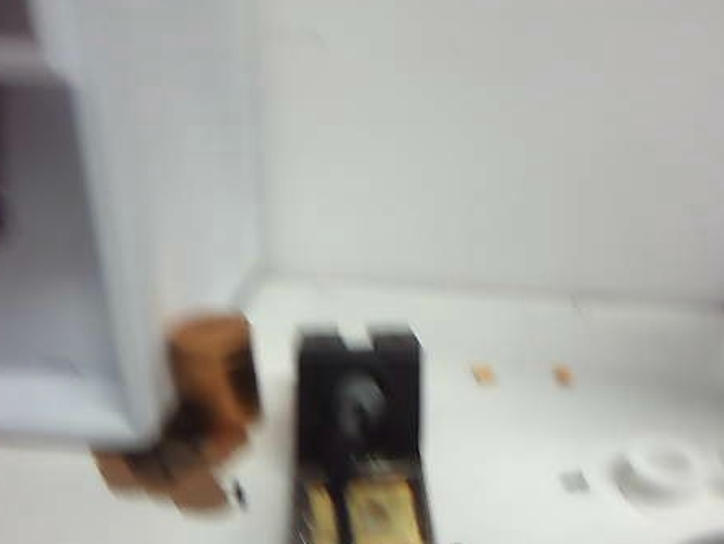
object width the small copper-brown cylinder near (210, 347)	4.3 cm
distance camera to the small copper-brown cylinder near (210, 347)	40.8 cm
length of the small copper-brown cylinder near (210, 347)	6.4 cm
